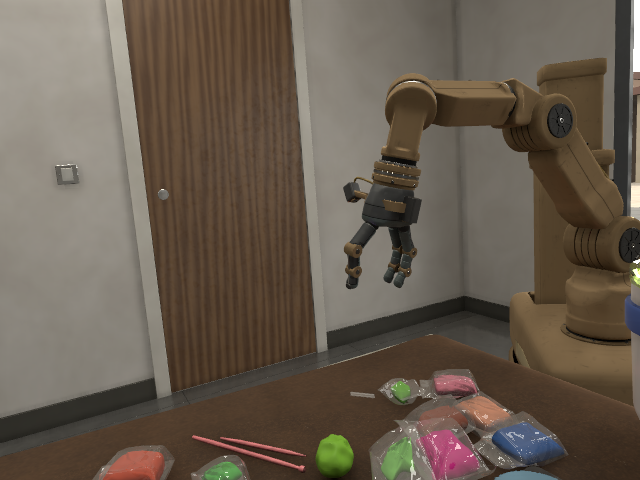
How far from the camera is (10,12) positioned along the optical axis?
1886 millimetres

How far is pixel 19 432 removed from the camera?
2.02 metres

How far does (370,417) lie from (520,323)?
477 mm

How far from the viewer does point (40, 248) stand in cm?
200.9

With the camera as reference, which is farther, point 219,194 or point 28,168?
point 219,194

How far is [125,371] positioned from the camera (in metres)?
2.23

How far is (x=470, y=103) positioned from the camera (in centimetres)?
56.2

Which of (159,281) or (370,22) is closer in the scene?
(159,281)

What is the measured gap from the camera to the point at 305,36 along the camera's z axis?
254.6 cm

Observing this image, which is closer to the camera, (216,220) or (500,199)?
(216,220)

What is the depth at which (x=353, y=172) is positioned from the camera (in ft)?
9.11

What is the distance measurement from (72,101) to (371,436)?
2078mm

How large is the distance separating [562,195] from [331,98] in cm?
214.9

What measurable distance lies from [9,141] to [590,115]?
2121 mm

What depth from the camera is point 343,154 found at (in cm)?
273.2

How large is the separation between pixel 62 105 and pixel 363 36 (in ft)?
5.57

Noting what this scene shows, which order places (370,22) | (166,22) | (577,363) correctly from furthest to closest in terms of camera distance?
1. (370,22)
2. (166,22)
3. (577,363)

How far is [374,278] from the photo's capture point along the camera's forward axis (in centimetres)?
292.3

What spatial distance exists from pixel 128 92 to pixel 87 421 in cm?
154.7

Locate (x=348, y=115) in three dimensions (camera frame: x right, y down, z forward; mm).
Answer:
(171, -748, 2726)

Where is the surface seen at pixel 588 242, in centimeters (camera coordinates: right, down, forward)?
(41.3, 0.4, 69.7)

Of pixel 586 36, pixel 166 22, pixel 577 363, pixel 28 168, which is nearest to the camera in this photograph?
pixel 577 363

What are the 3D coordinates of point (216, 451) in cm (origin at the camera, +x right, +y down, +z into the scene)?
(-11.6, 23.8, 51.0)
